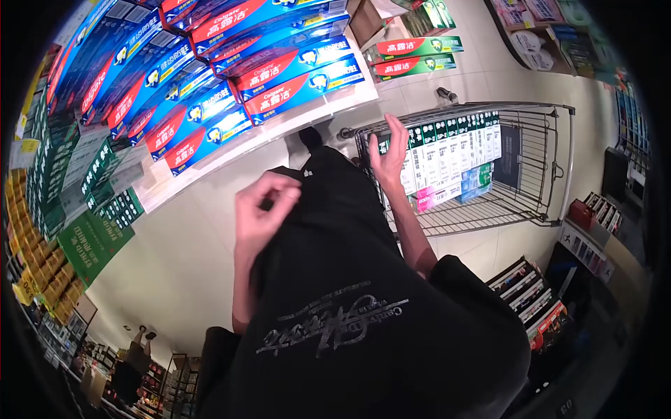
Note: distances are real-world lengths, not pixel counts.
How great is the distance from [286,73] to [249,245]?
12.82 inches

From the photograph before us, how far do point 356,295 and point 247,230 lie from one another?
16.0cm

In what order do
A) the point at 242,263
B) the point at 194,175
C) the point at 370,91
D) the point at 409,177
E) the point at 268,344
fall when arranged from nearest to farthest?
the point at 268,344 < the point at 242,263 < the point at 370,91 < the point at 194,175 < the point at 409,177

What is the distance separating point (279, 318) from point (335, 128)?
1.227 m

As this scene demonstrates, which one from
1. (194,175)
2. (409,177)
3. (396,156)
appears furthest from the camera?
(409,177)

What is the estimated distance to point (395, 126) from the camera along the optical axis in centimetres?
37.0

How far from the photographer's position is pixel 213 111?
321 millimetres

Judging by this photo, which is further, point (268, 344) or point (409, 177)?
point (409, 177)

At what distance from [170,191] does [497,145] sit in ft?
4.038

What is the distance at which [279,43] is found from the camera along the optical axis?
0.255 meters

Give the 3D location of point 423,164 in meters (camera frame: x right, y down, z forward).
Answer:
(0.299, -0.175, 0.645)

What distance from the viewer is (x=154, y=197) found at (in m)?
0.501

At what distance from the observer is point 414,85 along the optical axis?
1174mm

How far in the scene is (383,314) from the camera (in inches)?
7.60

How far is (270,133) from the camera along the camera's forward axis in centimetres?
47.8

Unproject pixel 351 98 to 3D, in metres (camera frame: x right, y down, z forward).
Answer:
(0.045, -0.285, 0.456)

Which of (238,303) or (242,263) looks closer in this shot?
(242,263)

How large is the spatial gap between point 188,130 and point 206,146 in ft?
0.207

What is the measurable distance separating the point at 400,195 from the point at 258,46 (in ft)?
1.289

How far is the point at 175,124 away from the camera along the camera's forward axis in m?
0.313

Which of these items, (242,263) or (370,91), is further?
(370,91)

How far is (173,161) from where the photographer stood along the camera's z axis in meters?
0.386

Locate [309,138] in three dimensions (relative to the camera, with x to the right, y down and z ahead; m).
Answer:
(-0.146, -0.513, 1.324)
